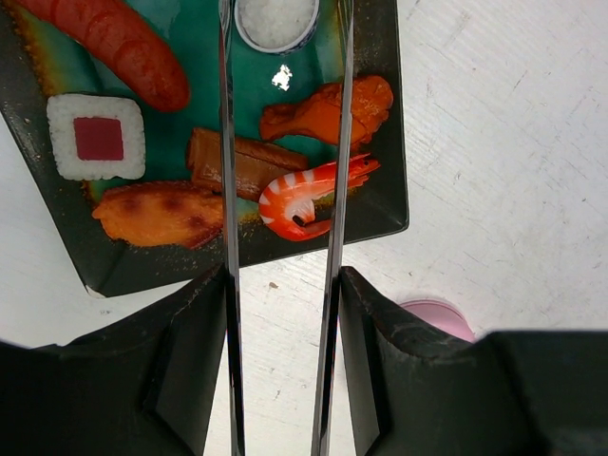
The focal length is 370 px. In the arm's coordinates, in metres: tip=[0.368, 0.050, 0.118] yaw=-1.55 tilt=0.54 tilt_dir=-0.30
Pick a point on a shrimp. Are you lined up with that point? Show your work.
Shrimp: at (309, 198)
Going straight down, the gripper lands at: (265, 215)
Offset right in the picture ≈ 0.025 m
Offset up in the picture ≈ 0.009 m
Picture right, in the arm's axes = (cos(yaw), sin(yaw)) = (cos(-1.55), sin(-1.55)) = (0.021, -1.000)
Picture up, in the arm's axes = (-sin(yaw), cos(yaw)) = (1.000, 0.021)
Move = offset right × picture right + offset up × picture up = 0.025 × (0.021, -1.000) + 0.009 × (1.000, 0.021) = (0.010, -0.025) m
New position = tip + move = (0.368, 0.050) + (0.010, -0.025) = (0.378, 0.025) m
Distance to move = √(0.010² + (-0.025)²) = 0.027 m
Lined up (within 0.02 m)? 0.027 ≥ 0.02, so no
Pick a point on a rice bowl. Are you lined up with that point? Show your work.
Rice bowl: at (276, 21)
Going straight down, the gripper lands at: (265, 215)
Offset right in the picture ≈ 0.011 m
Offset up in the picture ≈ 0.103 m
Picture right, in the arm's axes = (cos(yaw), sin(yaw)) = (cos(-1.55), sin(-1.55)) = (0.021, -1.000)
Picture up, in the arm's axes = (-sin(yaw), cos(yaw)) = (1.000, 0.021)
Move = offset right × picture right + offset up × picture up = 0.011 × (0.021, -1.000) + 0.103 × (1.000, 0.021) = (0.103, -0.009) m
New position = tip + move = (0.368, 0.050) + (0.103, -0.009) = (0.471, 0.041) m
Distance to move = √(0.103² + (-0.009)²) = 0.103 m
Lined up (within 0.02 m)? 0.103 ≥ 0.02, so no
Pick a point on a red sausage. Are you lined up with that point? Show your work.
Red sausage: at (114, 43)
Going straight down, the gripper lands at: (265, 215)
Offset right in the picture ≈ -0.067 m
Offset up in the picture ≈ 0.089 m
Picture right, in the arm's axes = (cos(yaw), sin(yaw)) = (cos(-1.55), sin(-1.55)) = (0.021, -1.000)
Picture up, in the arm's axes = (-sin(yaw), cos(yaw)) = (1.000, 0.021)
Move = offset right × picture right + offset up × picture up = -0.067 × (0.021, -1.000) + 0.089 × (1.000, 0.021) = (0.088, 0.069) m
New position = tip + move = (0.368, 0.050) + (0.088, 0.069) = (0.456, 0.119) m
Distance to move = √(0.088² + 0.069²) = 0.112 m
Lined up (within 0.02 m)? 0.112 ≥ 0.02, so no
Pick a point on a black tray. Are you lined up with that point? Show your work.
Black tray: at (388, 142)
Going straight down, the gripper lands at: (265, 215)
Offset right in the picture ≈ 0.073 m
Offset up in the picture ≈ 0.038 m
Picture right, in the arm's axes = (cos(yaw), sin(yaw)) = (cos(-1.55), sin(-1.55)) = (0.021, -1.000)
Picture up, in the arm's axes = (-sin(yaw), cos(yaw)) = (1.000, 0.021)
Move = offset right × picture right + offset up × picture up = 0.073 × (0.021, -1.000) + 0.038 × (1.000, 0.021) = (0.040, -0.072) m
New position = tip + move = (0.368, 0.050) + (0.040, -0.072) = (0.408, -0.022) m
Distance to move = √(0.040² + (-0.072)²) = 0.082 m
Lined up (within 0.02 m)? 0.082 ≥ 0.02, so no
